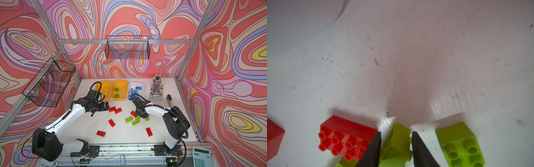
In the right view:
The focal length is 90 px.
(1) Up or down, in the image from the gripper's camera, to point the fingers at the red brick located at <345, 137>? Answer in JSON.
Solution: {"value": "down"}
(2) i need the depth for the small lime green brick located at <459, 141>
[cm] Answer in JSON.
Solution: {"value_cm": 8.5}
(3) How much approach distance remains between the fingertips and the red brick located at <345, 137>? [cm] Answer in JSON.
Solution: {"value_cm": 0.8}
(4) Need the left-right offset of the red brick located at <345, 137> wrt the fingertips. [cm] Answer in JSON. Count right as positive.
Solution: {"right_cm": -5.6}
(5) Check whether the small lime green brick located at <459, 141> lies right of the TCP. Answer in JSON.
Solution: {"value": true}
